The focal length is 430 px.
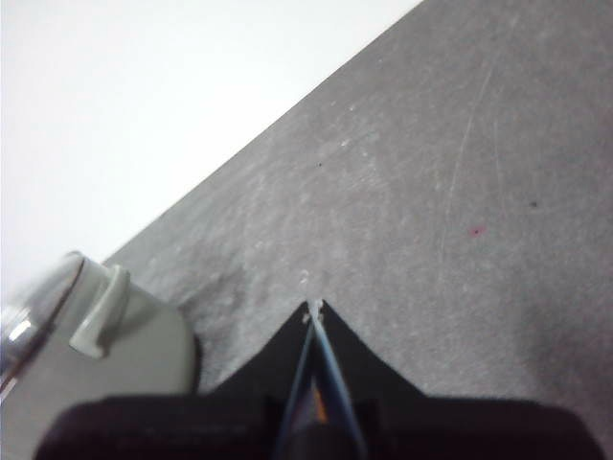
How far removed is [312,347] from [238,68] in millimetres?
716

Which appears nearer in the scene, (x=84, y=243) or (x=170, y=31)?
(x=170, y=31)

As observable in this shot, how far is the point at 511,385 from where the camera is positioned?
204 millimetres

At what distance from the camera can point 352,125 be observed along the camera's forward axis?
0.535m

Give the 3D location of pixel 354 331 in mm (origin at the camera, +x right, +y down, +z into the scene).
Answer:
(28, 71, 298)

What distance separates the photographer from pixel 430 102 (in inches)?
17.27

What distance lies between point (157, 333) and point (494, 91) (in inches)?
13.85

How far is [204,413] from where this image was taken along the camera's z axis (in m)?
0.054

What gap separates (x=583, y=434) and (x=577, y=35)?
38.4 cm

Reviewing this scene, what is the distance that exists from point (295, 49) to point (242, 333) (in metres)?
0.517

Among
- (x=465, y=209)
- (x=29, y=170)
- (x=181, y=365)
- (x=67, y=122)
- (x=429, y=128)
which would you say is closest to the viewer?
(x=465, y=209)

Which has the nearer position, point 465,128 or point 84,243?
point 465,128

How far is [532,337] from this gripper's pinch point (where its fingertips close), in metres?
0.136

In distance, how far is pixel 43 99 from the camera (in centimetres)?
78.3

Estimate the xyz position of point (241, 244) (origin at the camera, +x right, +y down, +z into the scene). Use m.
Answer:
(-0.088, 0.020, 0.526)

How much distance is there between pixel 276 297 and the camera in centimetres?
39.5

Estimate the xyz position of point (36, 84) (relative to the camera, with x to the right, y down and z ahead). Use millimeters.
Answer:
(-492, -255, 768)

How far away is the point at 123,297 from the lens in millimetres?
317

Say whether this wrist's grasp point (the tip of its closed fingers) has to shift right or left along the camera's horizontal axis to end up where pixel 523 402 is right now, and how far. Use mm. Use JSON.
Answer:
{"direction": "right", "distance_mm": 28}

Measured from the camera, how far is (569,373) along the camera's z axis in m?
0.191

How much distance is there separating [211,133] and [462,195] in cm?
60.8

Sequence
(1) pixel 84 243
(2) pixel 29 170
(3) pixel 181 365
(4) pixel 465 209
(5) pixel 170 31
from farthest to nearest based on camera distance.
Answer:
(1) pixel 84 243, (2) pixel 29 170, (5) pixel 170 31, (3) pixel 181 365, (4) pixel 465 209

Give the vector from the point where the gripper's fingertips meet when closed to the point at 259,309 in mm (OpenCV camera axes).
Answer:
(-51, 49, 268)

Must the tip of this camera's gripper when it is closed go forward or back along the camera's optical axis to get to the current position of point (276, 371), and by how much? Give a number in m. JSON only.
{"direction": "back", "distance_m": 0.047}

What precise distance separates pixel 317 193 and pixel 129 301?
0.721 ft

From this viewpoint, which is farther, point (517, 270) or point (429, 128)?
point (429, 128)

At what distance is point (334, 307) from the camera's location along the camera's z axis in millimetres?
329
